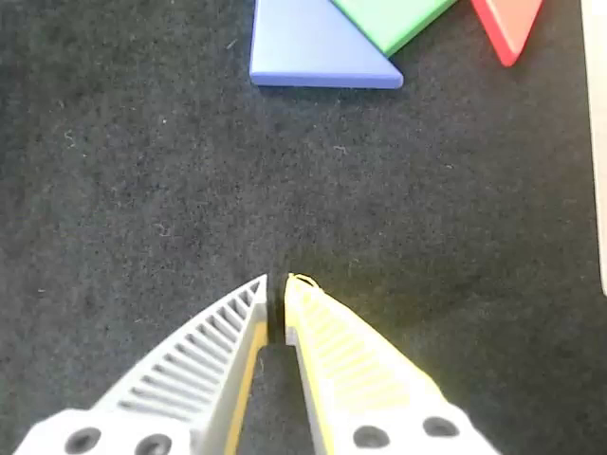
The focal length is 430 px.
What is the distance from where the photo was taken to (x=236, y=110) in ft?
0.462

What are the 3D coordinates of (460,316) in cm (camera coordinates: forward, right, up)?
(12.7, 4.9, -2.7)

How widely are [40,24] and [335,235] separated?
128 mm

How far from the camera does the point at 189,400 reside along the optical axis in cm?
8.0

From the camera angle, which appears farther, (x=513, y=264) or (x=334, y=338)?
(x=513, y=264)

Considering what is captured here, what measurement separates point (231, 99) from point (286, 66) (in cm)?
2.3

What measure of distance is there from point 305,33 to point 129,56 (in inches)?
2.43

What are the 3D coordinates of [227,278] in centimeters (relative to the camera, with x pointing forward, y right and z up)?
(13.5, -2.1, -1.7)

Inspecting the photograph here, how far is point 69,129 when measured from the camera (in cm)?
14.7

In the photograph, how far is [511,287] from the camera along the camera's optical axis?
0.126 metres

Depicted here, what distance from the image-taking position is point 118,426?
70 mm

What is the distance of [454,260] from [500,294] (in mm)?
16

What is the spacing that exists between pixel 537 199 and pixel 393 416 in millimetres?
87

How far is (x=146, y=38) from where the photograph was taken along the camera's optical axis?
14.7cm

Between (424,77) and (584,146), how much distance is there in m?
0.051

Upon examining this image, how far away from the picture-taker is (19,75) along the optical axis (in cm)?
15.1

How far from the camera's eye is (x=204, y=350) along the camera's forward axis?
0.317 ft

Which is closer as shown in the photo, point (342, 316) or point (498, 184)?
point (342, 316)

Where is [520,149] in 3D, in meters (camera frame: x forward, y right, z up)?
(0.130, 0.068, 0.022)

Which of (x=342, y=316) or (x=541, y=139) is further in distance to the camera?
(x=541, y=139)

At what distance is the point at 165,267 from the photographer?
13.8 centimetres
